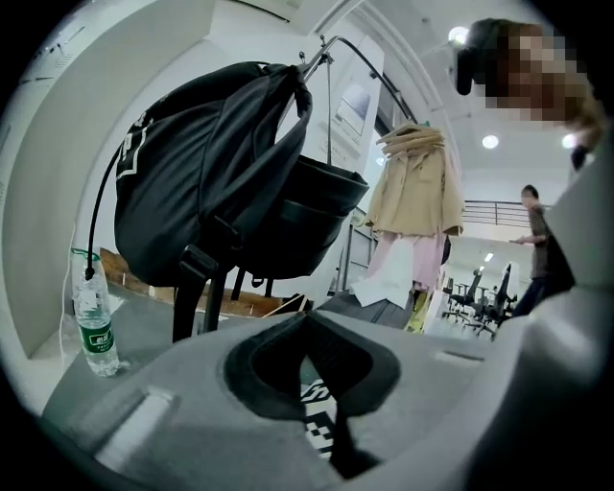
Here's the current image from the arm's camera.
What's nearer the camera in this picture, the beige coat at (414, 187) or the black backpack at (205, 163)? The black backpack
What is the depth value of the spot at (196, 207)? Approximately 12.5cm
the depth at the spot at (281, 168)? Approximately 13.6cm
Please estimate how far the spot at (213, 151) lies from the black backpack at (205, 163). Approximately 1.7cm
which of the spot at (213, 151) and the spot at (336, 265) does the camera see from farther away The spot at (336, 265)
